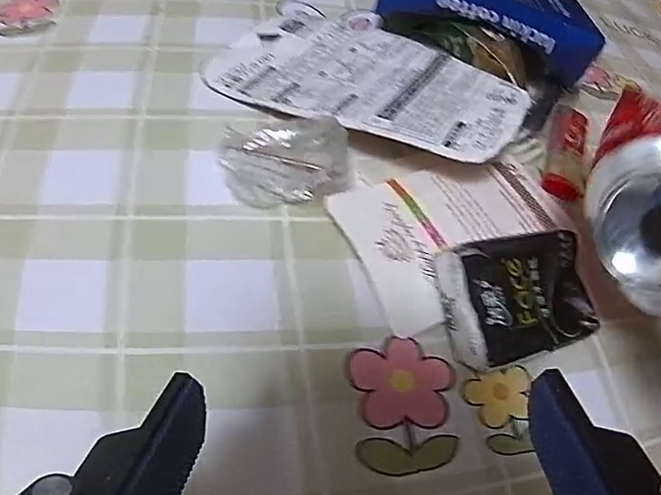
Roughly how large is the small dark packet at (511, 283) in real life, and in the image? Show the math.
Physical size ~ 4.8 cm
Opposite edges: (500, 239), (531, 356)
Apparent size = sqrt((531 - 500)**2 + (356 - 239)**2) = 121 px
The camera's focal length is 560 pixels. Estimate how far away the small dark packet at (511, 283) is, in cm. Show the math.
Depth = focal length * physical size / apparent size = 560 * 4.8 / 121 = 22.2 cm
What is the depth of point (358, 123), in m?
0.252
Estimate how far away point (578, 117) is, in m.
0.335
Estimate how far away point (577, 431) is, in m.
0.090
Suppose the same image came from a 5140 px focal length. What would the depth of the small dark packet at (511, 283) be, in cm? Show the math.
Depth = focal length * physical size / apparent size = 5140 * 4.8 / 121 = 203.9 cm
